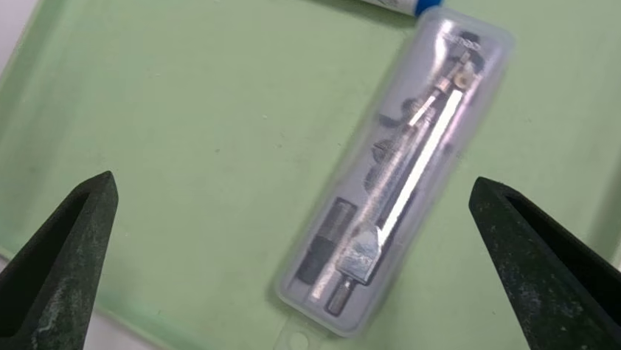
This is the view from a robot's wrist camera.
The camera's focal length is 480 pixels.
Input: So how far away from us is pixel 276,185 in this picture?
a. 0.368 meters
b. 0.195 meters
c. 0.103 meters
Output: b.
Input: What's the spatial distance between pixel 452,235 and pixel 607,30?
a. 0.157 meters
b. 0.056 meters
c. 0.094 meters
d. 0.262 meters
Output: c.
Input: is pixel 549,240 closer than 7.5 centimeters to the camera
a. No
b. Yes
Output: a.
